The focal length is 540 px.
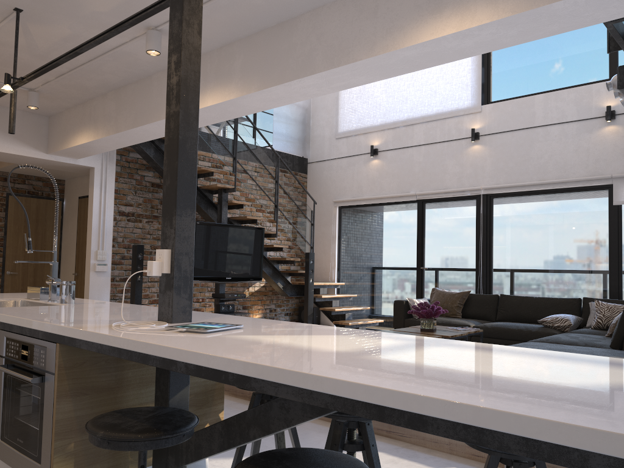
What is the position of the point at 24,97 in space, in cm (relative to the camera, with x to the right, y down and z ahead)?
(-300, -151, 563)

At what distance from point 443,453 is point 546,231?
14.6ft

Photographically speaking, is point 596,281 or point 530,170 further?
point 530,170

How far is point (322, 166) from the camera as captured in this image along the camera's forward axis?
9490 millimetres

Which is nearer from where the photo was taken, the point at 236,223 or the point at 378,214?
the point at 236,223

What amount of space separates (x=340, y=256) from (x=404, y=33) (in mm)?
6259

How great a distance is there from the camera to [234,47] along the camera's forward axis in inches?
163

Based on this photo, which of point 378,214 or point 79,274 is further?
point 378,214

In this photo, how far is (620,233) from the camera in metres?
6.40

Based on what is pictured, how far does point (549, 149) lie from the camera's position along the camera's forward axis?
694cm

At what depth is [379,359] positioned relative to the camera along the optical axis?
4.55 feet

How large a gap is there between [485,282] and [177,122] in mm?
6097

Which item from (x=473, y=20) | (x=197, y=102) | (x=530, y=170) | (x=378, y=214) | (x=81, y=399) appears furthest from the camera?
(x=378, y=214)

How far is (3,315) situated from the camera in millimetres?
2368

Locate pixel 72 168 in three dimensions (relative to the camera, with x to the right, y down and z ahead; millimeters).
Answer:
(-3044, -939, 6876)

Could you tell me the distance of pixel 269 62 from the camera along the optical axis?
12.7 ft

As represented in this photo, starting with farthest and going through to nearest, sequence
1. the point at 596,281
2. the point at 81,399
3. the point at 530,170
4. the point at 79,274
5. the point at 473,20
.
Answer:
1. the point at 79,274
2. the point at 530,170
3. the point at 596,281
4. the point at 473,20
5. the point at 81,399

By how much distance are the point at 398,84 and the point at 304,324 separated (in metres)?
7.03

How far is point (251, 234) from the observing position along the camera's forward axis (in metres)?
7.41

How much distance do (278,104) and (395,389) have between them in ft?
11.5

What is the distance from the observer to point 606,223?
6527 millimetres

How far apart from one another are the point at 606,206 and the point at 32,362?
6.47 metres

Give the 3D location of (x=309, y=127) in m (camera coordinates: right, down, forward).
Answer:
(-0.04, -2.06, 9.71)
